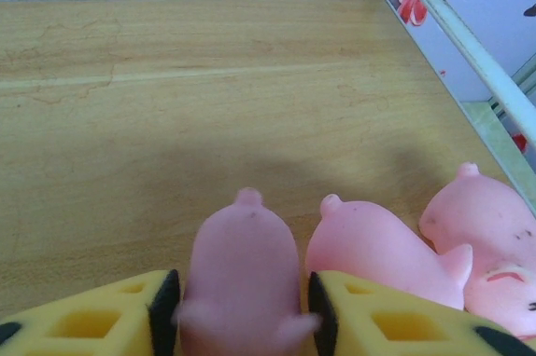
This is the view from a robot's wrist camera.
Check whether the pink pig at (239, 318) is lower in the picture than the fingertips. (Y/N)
Y
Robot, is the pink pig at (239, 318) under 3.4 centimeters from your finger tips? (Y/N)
Y
